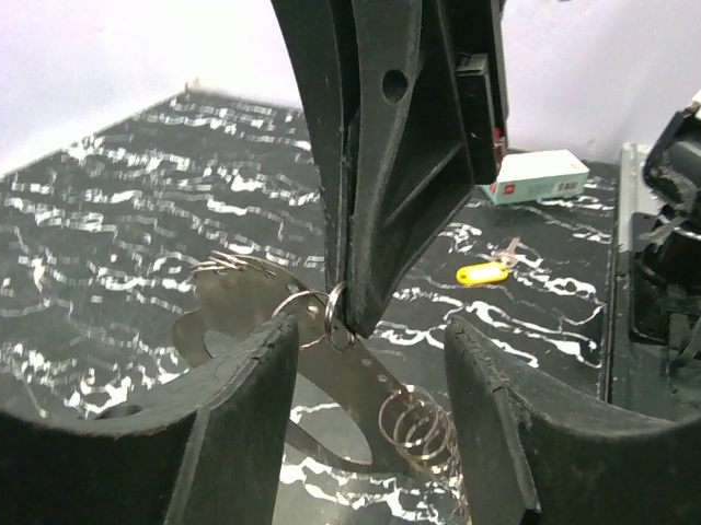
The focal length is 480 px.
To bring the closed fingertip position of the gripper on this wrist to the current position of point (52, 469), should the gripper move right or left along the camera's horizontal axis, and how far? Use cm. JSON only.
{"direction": "left", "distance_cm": 3.3}

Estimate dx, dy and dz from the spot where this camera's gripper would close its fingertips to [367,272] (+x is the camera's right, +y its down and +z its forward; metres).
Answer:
(0.000, -0.016, 0.005)

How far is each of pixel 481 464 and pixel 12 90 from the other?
0.731m

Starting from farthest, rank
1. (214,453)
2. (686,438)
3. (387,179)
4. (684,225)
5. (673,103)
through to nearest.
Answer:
1. (673,103)
2. (684,225)
3. (387,179)
4. (214,453)
5. (686,438)

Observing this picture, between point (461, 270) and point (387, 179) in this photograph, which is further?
point (461, 270)

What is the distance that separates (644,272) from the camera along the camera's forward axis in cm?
41.2

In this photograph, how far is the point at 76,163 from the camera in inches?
24.92

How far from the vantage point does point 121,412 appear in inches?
2.92

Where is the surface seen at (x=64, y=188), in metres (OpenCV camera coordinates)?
(-0.341, -0.088, 0.581)

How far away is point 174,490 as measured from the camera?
0.061 metres

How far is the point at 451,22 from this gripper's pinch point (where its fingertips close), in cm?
10.6

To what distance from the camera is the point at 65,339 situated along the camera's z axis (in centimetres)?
38.9

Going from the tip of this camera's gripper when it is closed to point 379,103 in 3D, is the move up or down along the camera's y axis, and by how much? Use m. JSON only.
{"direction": "up", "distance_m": 0.068}

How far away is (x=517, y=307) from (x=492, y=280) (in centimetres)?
3.7

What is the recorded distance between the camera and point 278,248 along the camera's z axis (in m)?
0.476

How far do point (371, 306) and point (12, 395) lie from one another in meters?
0.320

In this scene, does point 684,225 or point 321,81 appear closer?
point 321,81

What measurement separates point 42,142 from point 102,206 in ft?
0.664

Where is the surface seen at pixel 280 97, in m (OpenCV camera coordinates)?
(-0.116, -0.279, 0.812)

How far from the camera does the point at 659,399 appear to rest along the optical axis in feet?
1.075

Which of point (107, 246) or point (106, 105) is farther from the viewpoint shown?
point (106, 105)

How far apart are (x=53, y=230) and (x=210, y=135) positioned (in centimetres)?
26.2

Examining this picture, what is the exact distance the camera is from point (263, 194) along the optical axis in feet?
1.840

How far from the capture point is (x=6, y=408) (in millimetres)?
339

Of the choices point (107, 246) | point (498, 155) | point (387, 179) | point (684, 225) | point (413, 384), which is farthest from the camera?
point (107, 246)

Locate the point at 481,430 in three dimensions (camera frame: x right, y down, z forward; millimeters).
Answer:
(27, 35, 97)

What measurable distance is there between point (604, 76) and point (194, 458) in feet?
2.272
